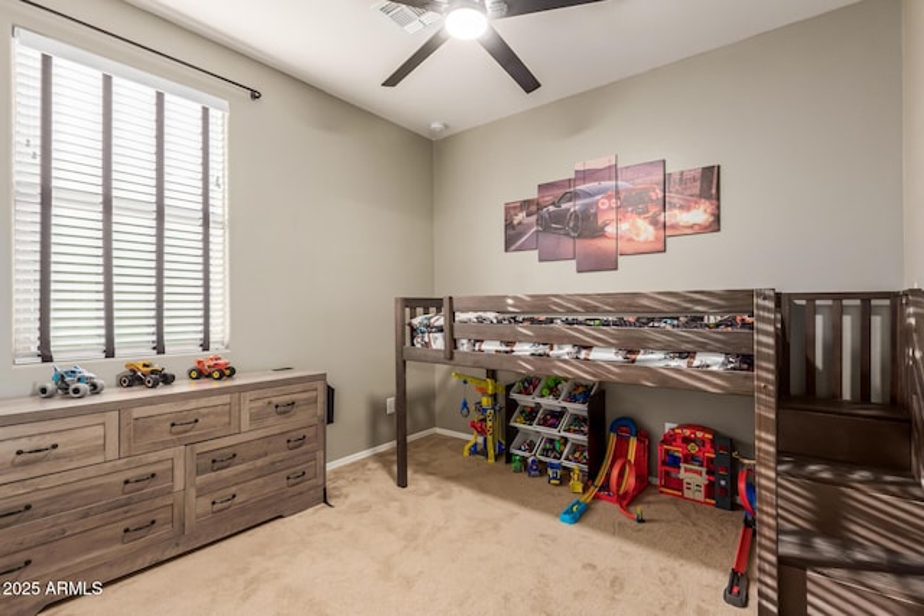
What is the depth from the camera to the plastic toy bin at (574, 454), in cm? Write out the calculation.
Edge pixels: (572, 442), (572, 467)
Actual size parallel to the image plane ≈ 17.1 cm
Apparent size = 467 − 442 = 25 px
Focal length ≈ 410 px
Depth = focal length × actual size / apparent size = 410 × 17.1 / 25 = 280.4 cm
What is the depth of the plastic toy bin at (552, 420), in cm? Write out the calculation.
Edge pixels: (536, 418), (564, 418)
Actual size parallel to the image plane ≈ 19.9 cm
Apparent size = 564 − 536 = 28 px
Depth = focal length × actual size / apparent size = 410 × 19.9 / 28 = 291.4 cm
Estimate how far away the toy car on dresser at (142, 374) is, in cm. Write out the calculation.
Edge pixels: (117, 376), (175, 376)
Actual size parallel to the image plane ≈ 29.2 cm
Apparent size = 175 − 117 = 58 px
Depth = focal length × actual size / apparent size = 410 × 29.2 / 58 = 206.4 cm
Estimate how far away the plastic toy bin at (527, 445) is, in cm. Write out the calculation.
Edge pixels: (511, 444), (538, 444)
Actual size parallel to the image plane ≈ 19.5 cm
Apparent size = 538 − 511 = 27 px
Depth = focal length × actual size / apparent size = 410 × 19.5 / 27 = 296.1 cm
